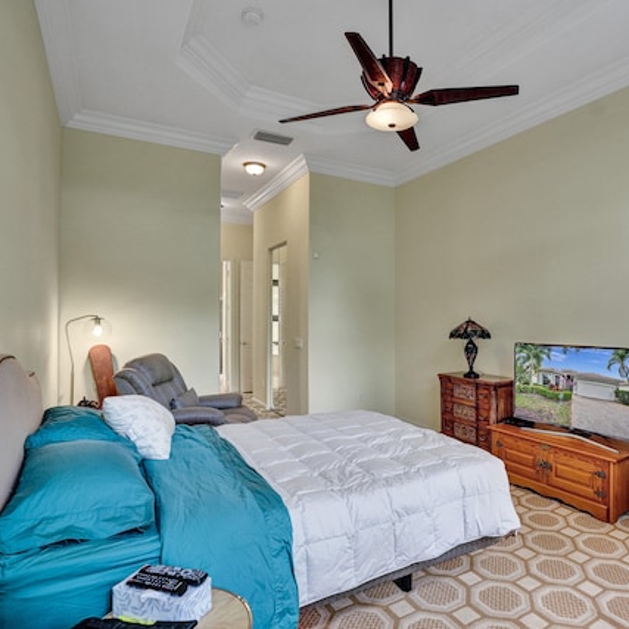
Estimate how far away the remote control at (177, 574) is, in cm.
139.5
